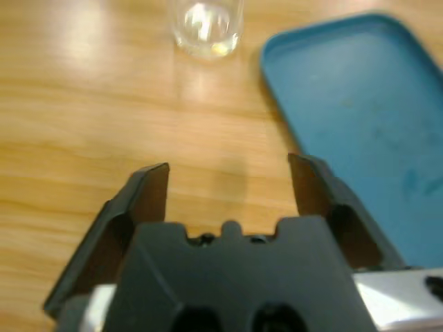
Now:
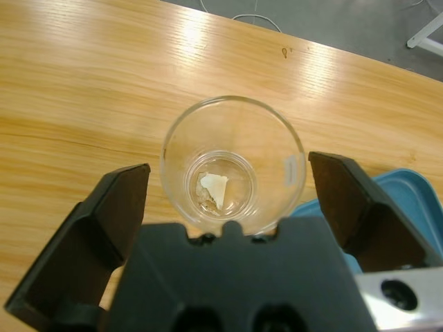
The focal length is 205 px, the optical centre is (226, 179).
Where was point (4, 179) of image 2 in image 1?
[29, 35]
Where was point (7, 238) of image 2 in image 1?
[25, 71]
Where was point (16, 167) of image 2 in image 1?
[39, 27]
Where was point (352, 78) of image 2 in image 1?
out of view
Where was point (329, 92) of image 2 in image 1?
out of view
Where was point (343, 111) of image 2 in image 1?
out of view
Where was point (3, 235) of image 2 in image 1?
[22, 69]
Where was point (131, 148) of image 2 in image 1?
[129, 10]
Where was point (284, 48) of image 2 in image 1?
out of view
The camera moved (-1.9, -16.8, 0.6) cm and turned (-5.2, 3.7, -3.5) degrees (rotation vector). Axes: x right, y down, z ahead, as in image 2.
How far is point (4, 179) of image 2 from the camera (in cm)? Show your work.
Same point in image 1: (29, 35)
Lens distortion: too large to triangulate
Depth by eye ≈ 15.7 cm
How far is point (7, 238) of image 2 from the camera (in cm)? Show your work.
Same point in image 1: (25, 71)
Lens distortion: too large to triangulate
Depth by eye ≈ 14.9 cm
